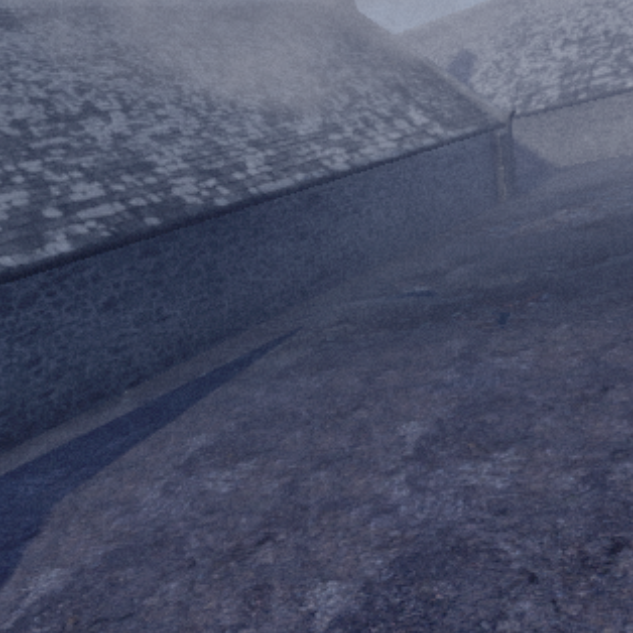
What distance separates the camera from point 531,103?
3495cm

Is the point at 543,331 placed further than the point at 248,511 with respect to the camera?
Yes

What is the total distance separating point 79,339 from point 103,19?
11934 mm

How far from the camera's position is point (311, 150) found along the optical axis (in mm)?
18976

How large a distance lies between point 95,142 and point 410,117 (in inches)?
469

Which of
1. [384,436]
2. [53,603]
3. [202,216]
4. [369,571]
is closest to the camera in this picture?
[369,571]

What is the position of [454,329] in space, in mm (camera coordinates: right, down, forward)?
(2543, 317, 12014)

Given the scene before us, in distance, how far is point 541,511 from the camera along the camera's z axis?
5.86m

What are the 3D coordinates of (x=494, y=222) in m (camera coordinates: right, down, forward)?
(6.02, -2.97, 22.62)

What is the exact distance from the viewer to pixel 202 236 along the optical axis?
15.0 meters

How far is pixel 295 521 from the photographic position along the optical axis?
21.9 feet

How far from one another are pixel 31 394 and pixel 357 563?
820cm

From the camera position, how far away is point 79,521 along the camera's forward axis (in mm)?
7843

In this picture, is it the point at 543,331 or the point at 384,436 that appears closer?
the point at 384,436

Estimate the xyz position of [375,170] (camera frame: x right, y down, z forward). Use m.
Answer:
(1.78, -4.20, 20.36)

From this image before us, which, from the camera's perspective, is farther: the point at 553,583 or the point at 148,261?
the point at 148,261

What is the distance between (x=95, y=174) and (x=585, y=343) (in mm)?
10404

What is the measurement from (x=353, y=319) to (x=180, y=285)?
3880mm

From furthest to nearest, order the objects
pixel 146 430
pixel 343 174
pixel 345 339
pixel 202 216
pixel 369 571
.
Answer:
pixel 343 174 > pixel 202 216 > pixel 345 339 > pixel 146 430 > pixel 369 571

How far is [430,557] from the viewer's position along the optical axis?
18.2 ft

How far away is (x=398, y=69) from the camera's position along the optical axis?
2647cm

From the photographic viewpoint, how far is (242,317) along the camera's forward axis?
15815mm

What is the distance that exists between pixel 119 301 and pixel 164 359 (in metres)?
1.59
